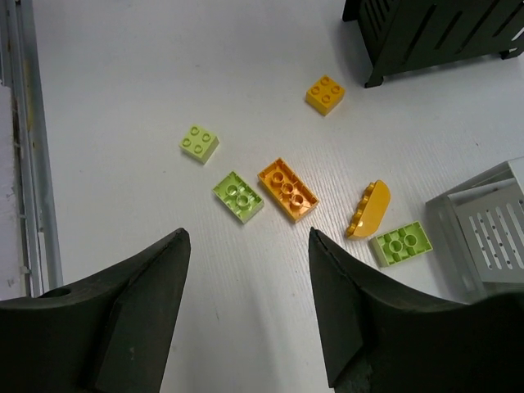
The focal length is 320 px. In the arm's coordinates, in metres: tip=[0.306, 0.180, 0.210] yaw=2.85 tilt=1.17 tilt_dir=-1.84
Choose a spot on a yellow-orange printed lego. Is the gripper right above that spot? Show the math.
Yellow-orange printed lego: at (291, 194)
Going straight down, the gripper lands at: (262, 269)
Gap right in the picture ≈ 0.032 m
Gap up in the picture ≈ 0.075 m
Picture right, in the arm's axes = (cos(yaw), sin(yaw)) = (cos(2.85), sin(2.85)) = (-0.958, 0.287)
Picture up, in the arm's axes = (-sin(yaw), cos(yaw)) = (-0.287, -0.958)
Move = gap right × picture right + gap up × picture up = 0.032 × (-0.958, 0.287) + 0.075 × (-0.287, -0.958) = (-0.052, -0.063) m
Goal = tip + move = (0.306, 0.180) + (-0.052, -0.063) = (0.254, 0.117) m
Distance to move = √((-0.052)² + (-0.063)²) = 0.082 m
Lined up (within 0.02 m)? 0.082 ≥ 0.02, so no
